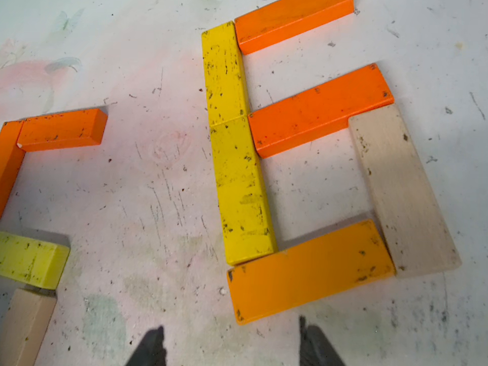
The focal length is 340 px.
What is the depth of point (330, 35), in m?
0.26
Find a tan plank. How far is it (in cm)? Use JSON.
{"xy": [423, 252], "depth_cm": 17.0}
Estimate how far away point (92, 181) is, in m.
0.29
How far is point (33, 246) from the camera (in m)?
0.26
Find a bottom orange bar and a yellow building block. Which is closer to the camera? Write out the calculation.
Bottom orange bar: at (342, 260), depth ~ 18.2 cm
Yellow building block: at (243, 205), depth ~ 21.4 cm
Depths: 18.2 < 21.4
Closer to the camera: bottom orange bar
